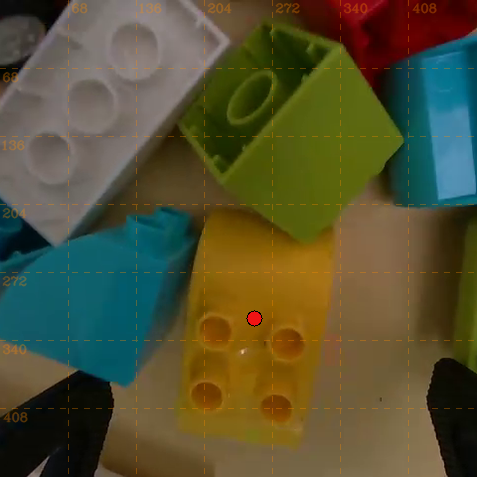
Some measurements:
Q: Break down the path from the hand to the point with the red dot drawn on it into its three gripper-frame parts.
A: left: 0.4 cm; up: 1.8 cm; forward: 0.2 cm
